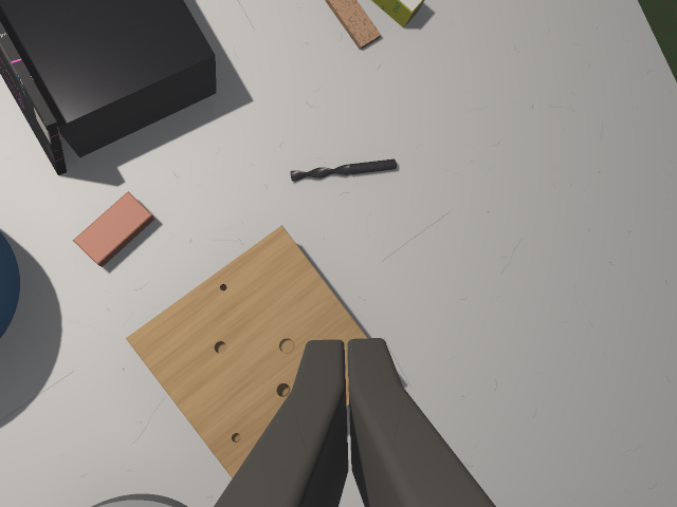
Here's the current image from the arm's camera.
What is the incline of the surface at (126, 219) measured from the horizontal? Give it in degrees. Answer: 0
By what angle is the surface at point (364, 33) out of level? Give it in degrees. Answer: 0
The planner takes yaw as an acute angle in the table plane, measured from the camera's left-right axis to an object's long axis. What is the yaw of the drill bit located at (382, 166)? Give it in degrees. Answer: 10
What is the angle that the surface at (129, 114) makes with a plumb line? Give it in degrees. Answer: 0
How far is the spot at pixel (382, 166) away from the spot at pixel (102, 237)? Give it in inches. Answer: 8
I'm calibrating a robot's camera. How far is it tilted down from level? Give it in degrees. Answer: 77
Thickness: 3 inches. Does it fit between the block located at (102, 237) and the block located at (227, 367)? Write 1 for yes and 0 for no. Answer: 0
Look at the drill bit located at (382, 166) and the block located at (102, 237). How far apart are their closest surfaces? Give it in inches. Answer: 4
